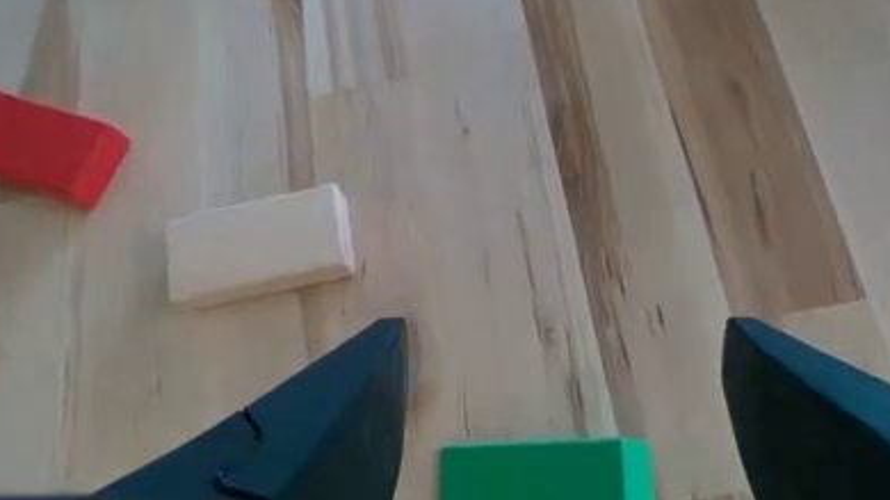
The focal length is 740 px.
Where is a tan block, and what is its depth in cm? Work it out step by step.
Pixel: (259, 247)
Endpoints: (167, 267), (350, 228)
Span in the image = sqrt((350 - 167)**2 + (267 - 228)**2) = 187 px
Actual span ~ 6.3 cm
Depth = focal length * actual span / span in the image = 740 * 6.3 / 187 = 24.9 cm
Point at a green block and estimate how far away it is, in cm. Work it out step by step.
Pixel: (548, 494)
Endpoints: (437, 495), (656, 495)
Span in the image = 656 - 437 = 219 px
Actual span ~ 6.6 cm
Depth = focal length * actual span / span in the image = 740 * 6.6 / 219 = 22.3 cm
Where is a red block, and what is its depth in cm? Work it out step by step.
Pixel: (33, 144)
Endpoints: (22, 189), (48, 106)
Span in the image = sqrt((48 - 22)**2 + (189 - 106)**2) = 87 px
Actual span ~ 3.3 cm
Depth = focal length * actual span / span in the image = 740 * 3.3 / 87 = 28.1 cm
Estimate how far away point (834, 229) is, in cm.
24.8
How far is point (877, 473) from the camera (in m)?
0.069
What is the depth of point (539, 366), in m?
0.240
